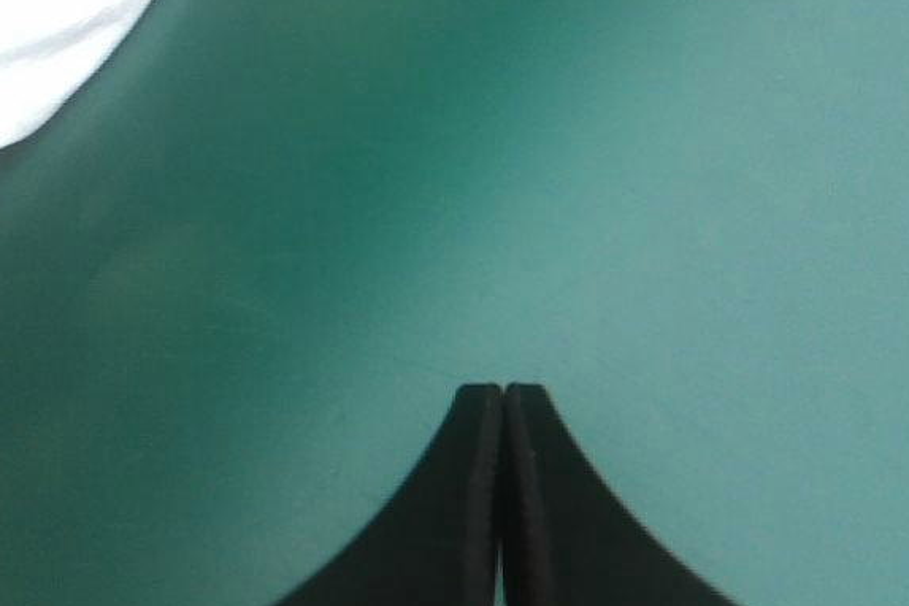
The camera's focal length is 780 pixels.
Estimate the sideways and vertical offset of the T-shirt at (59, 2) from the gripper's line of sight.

0.191 metres left, then 0.046 metres up

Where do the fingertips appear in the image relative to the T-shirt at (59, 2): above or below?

Below

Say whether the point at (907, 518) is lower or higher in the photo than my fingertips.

Lower

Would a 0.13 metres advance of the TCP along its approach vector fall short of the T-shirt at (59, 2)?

Yes

